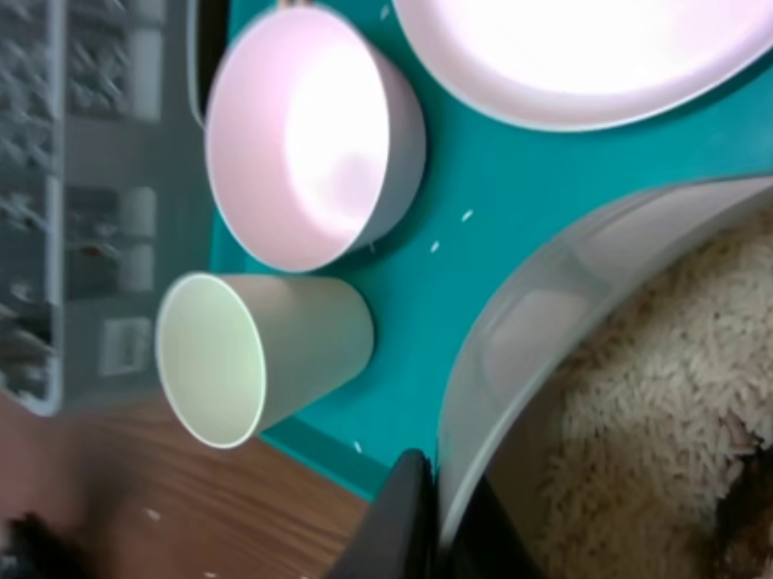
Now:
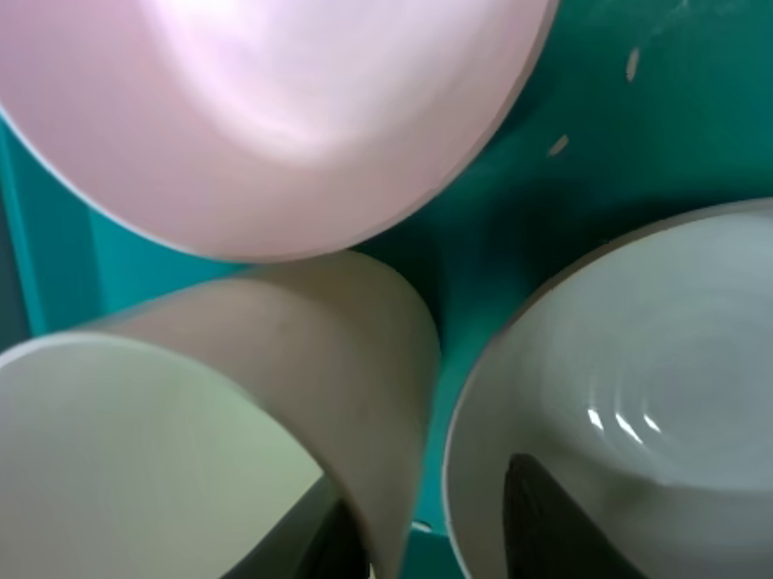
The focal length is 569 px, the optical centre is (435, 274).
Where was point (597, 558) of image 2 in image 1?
on the gripper
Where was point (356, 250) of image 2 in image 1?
[357, 274]
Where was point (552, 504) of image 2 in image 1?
on the gripper
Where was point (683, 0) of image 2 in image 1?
[502, 182]
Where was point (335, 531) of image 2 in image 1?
on the gripper
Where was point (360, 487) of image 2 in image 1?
on the gripper
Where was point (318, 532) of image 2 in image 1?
on the gripper
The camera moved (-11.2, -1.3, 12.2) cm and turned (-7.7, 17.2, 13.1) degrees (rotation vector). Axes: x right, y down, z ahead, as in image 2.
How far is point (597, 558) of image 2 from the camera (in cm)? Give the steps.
Same point in image 1: it moves with the camera, so can't triangulate
Depth ≈ 6.0 cm
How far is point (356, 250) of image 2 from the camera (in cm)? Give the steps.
Same point in image 1: (357, 274)
Lens distortion: small
Without the rotation = (357, 274) rotated by (7.7, -17.2, -13.1) degrees = (163, 234)
Shift in x = 163 − 356 = -193 px
Pixels from centre = 163 − 435 = -272 px
Depth = (focal length × move right − pixels from centre × move ahead) ÷ shift = (569 × (-11.2) − (-272) × 12.2) ÷ (-193) = (-6372.8 − (-3318.4)) ÷ (-193) = -3054.4 ÷ (-193) = 15.8 cm
